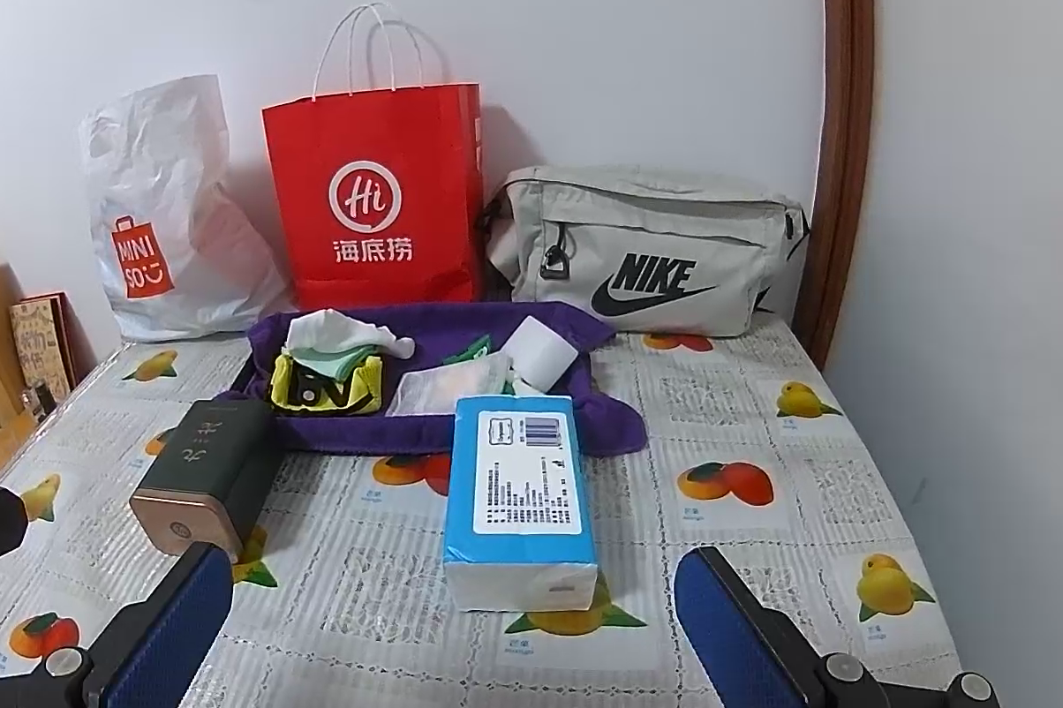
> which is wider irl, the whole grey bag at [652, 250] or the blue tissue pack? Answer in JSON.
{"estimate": "whole grey bag"}
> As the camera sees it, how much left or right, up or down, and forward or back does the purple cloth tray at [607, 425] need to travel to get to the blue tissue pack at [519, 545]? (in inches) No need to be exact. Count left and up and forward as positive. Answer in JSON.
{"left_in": 3, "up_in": -2, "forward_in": -5}
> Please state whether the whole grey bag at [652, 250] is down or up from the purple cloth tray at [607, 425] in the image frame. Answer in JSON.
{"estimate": "up"}
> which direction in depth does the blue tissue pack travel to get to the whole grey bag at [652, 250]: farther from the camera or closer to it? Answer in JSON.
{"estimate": "farther"}
